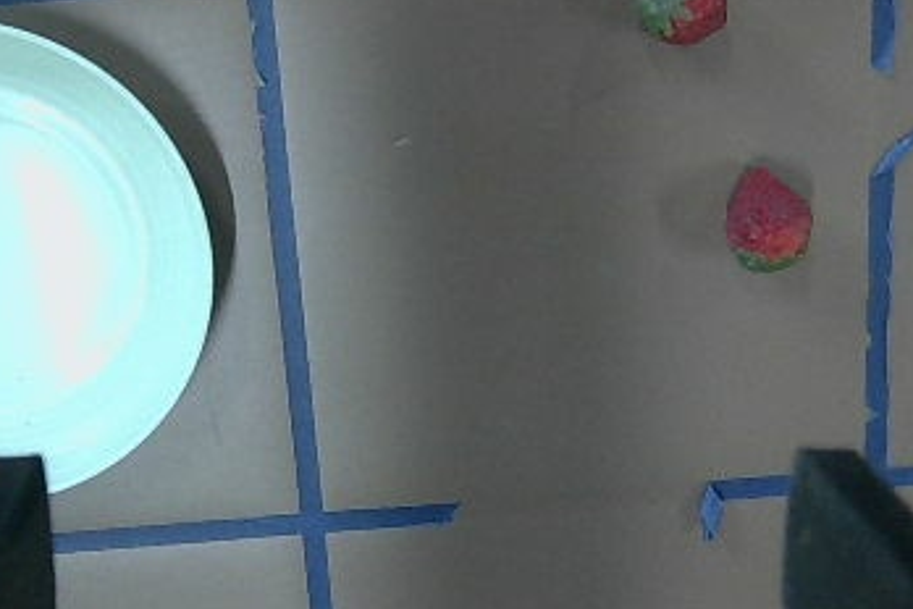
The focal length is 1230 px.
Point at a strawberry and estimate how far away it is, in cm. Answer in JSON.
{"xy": [770, 221], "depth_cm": 46.4}
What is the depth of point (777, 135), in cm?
48.3
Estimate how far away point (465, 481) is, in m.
0.519
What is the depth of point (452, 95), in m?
0.481
